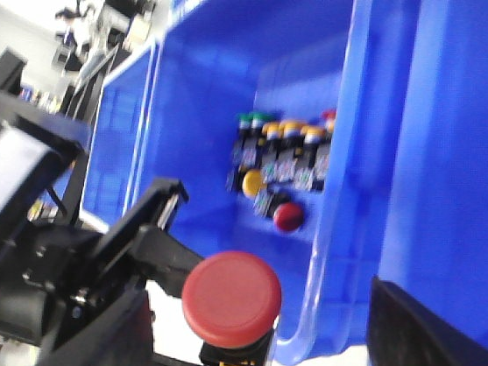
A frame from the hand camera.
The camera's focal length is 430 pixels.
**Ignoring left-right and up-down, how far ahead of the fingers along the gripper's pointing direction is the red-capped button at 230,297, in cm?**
Something like 4.9 centimeters.

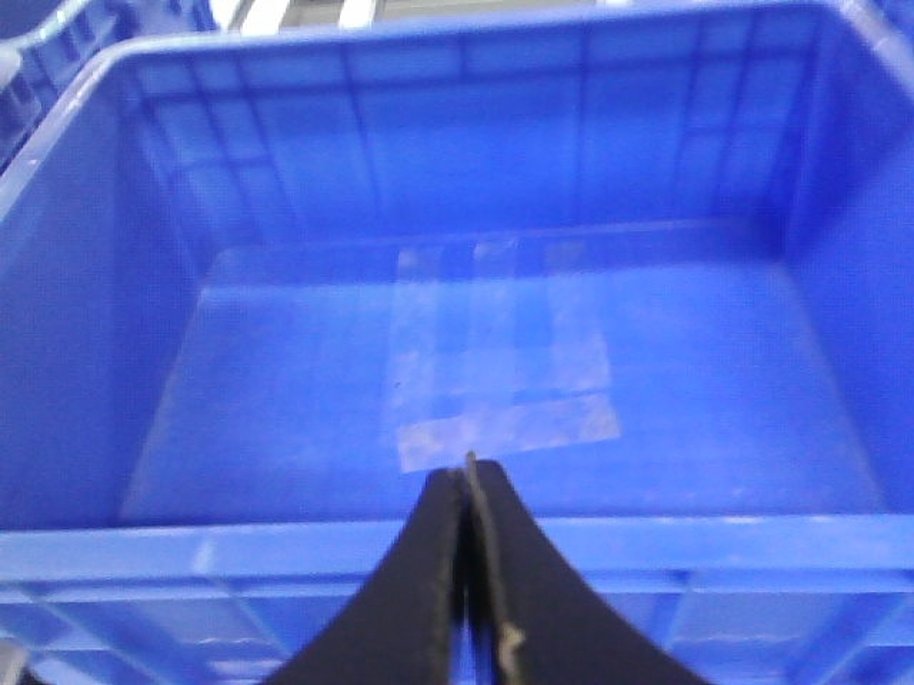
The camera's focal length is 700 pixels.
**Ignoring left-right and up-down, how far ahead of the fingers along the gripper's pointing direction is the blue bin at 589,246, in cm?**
Something like 35.1 centimeters.

